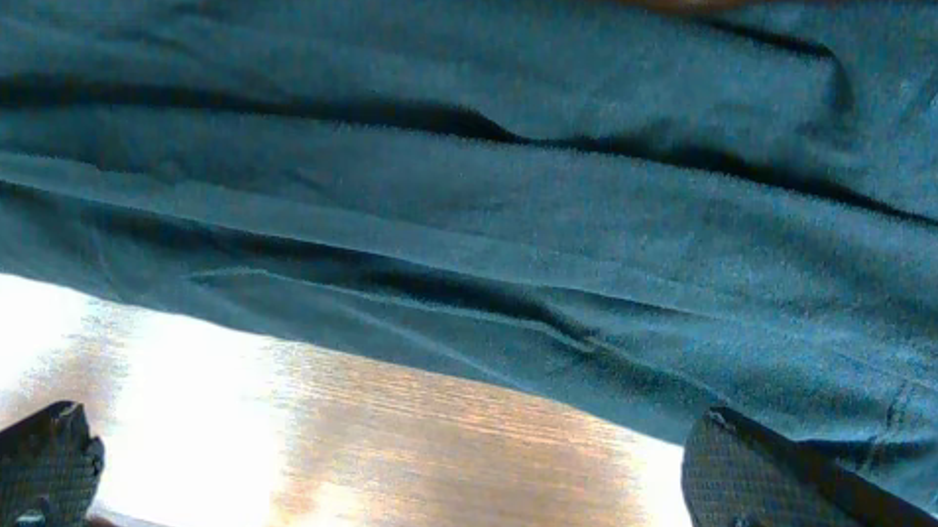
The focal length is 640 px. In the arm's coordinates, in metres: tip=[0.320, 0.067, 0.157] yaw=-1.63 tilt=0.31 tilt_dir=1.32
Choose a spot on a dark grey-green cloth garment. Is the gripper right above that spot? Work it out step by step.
Dark grey-green cloth garment: at (612, 207)
Spot straight below the gripper: (519, 150)
Error right in the picture: about 0.034 m
Error up in the picture: about -0.018 m
Picture right, in the arm's axes = (cos(yaw), sin(yaw)) = (cos(-1.63), sin(-1.63)) = (-0.059, -0.998)
Picture up, in the arm's axes = (-sin(yaw), cos(yaw)) = (0.998, -0.059)
Move = error right * picture right + error up * picture up = 0.034 * (-0.059, -0.998) + (-0.018) * (0.998, -0.059) = (-0.020, -0.033) m
Target = tip + move = (0.320, 0.067) + (-0.020, -0.033) = (0.300, 0.034) m
Distance to move = sqrt((-0.020)^2 + (-0.033)^2) = 0.039 m
Lined up (within 0.02 m)? 0.039 >= 0.02, so no
